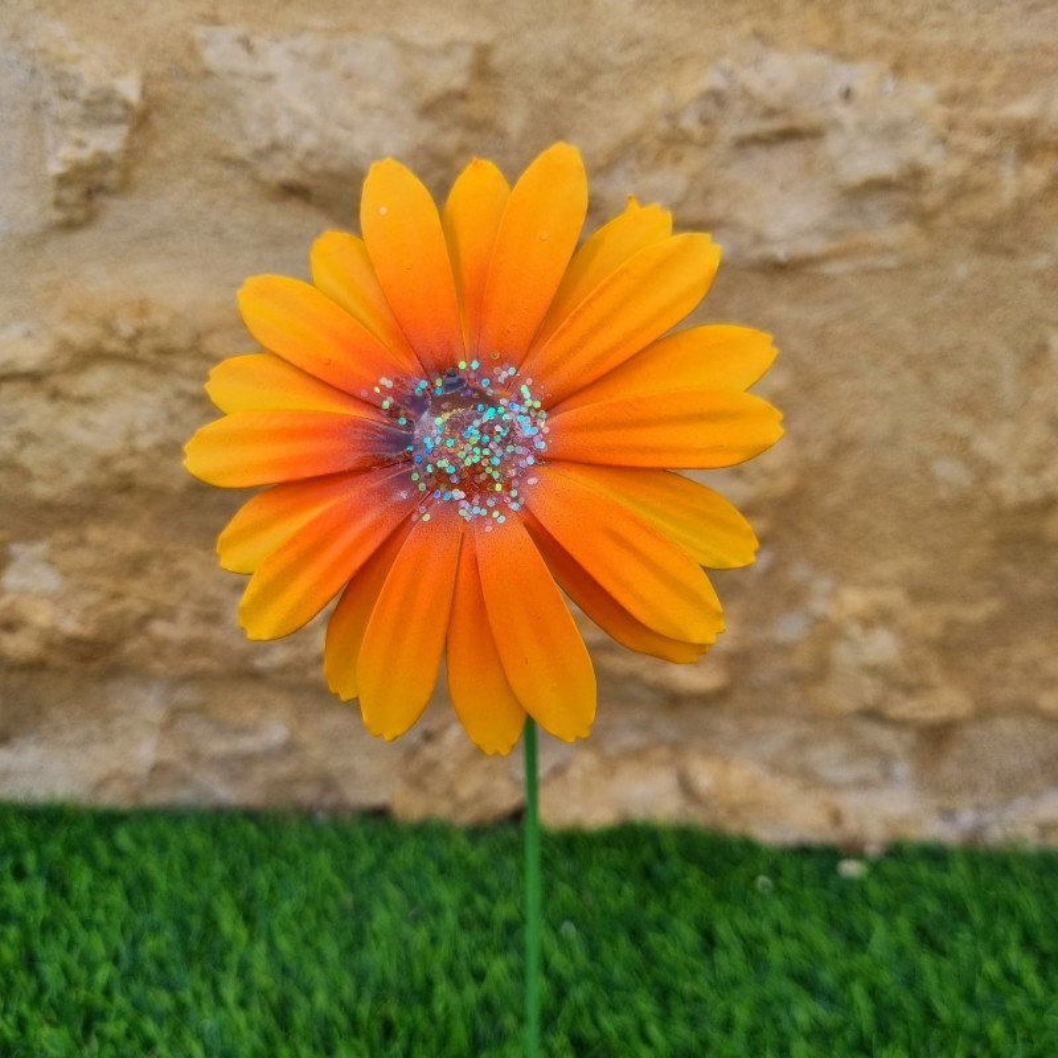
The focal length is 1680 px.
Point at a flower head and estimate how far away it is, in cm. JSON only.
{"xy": [488, 446], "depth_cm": 34.1}
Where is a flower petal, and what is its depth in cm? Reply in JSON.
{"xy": [667, 429], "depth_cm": 33.4}
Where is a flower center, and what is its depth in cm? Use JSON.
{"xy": [474, 439], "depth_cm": 34.1}
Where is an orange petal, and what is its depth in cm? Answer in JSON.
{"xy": [410, 624], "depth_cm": 34.0}
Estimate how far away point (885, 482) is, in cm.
50.3
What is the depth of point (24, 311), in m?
0.484
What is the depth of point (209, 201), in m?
0.483
